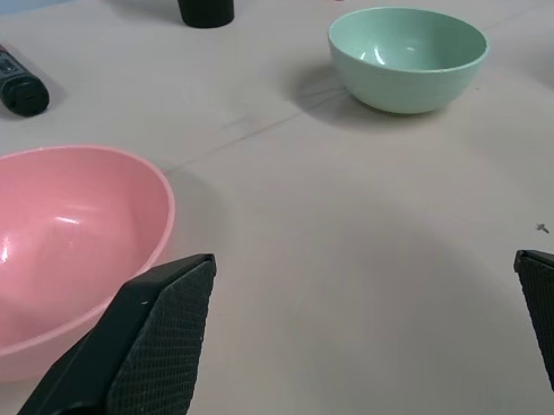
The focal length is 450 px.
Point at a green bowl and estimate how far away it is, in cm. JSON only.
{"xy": [405, 60], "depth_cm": 42.4}
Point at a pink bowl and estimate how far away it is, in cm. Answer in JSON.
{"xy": [66, 222], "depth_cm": 27.4}
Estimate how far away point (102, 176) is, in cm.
26.6
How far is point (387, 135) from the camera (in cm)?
36.2
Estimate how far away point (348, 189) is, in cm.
31.6
